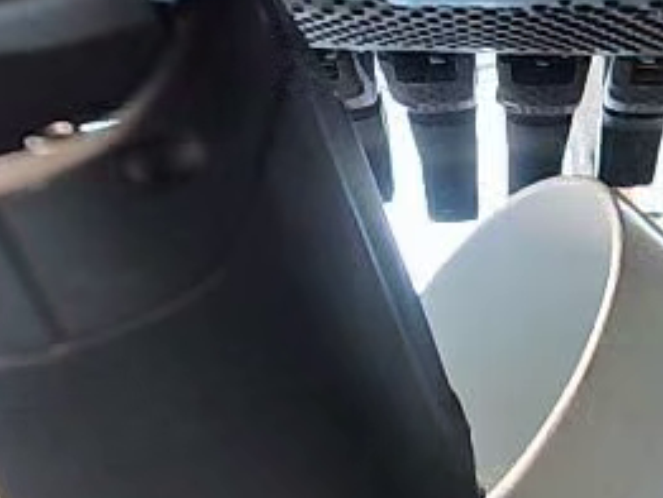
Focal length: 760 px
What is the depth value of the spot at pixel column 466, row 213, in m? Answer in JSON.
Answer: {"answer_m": 0.17}
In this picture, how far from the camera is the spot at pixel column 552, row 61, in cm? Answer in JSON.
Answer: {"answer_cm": 13}
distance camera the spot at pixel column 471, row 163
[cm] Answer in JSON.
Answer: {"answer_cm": 16}
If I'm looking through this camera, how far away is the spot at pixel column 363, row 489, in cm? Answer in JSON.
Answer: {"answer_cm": 7}
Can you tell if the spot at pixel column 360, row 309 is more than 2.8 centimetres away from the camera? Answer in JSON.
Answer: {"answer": true}
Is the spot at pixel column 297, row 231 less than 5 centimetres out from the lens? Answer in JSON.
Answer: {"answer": false}
